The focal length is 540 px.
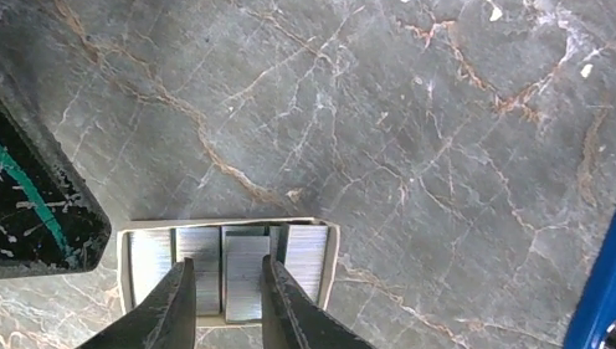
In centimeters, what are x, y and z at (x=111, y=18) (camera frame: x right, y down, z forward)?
(-5.4, -4.3, 14.4)

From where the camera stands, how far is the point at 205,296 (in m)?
0.152

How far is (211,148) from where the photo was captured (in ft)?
0.505

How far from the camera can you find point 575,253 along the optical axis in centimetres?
17.5

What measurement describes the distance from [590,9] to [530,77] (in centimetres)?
2.3

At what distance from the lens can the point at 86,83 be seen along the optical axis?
5.74 inches

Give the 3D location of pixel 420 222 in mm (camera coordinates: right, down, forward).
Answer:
(33, 15, 167)

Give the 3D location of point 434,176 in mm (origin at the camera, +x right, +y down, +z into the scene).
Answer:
(36, 1, 165)

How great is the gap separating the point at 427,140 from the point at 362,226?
31 mm

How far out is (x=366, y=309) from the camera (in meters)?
0.169

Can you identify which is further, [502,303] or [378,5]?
[502,303]

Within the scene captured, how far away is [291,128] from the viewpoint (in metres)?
0.156

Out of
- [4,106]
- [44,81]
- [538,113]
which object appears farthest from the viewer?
[538,113]

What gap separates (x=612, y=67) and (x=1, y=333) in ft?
0.649

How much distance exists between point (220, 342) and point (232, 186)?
50 millimetres

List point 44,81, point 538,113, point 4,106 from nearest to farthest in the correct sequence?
point 4,106, point 44,81, point 538,113

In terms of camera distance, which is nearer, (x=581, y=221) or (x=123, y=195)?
(x=123, y=195)

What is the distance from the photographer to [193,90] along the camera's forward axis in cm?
15.1

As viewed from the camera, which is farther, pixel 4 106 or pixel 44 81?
pixel 44 81

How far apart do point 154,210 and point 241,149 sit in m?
0.031

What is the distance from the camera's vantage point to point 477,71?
6.35 inches

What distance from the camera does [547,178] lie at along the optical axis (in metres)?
0.170

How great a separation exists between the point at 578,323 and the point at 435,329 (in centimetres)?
4.4
